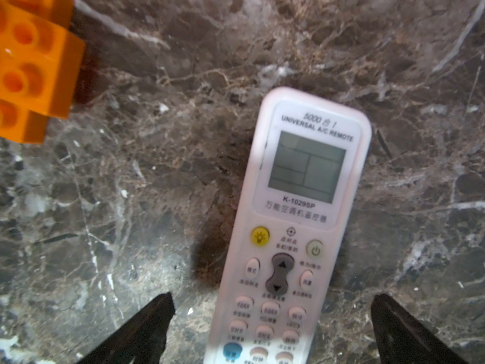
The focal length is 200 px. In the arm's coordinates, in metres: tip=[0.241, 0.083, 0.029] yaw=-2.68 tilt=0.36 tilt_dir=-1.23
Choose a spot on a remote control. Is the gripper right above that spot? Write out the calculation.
Remote control: pixel (297, 220)
Going straight down, the gripper lands at: (269, 305)
Offset right in the picture ≈ 0.013 m
Offset up in the picture ≈ 0.037 m
Picture right, in the arm's axes = (cos(yaw), sin(yaw)) = (cos(-2.68), sin(-2.68)) = (-0.895, -0.445)
Picture up, in the arm's axes = (-sin(yaw), cos(yaw)) = (0.445, -0.895)
Move = offset right × picture right + offset up × picture up = 0.013 × (-0.895, -0.445) + 0.037 × (0.445, -0.895) = (0.005, -0.039) m
Target = tip + move = (0.241, 0.083) + (0.005, -0.039) = (0.246, 0.044) m
Distance to move = √(0.005² + (-0.039)²) = 0.039 m
Lined up (within 0.02 m)? 0.039 ≥ 0.02, so no
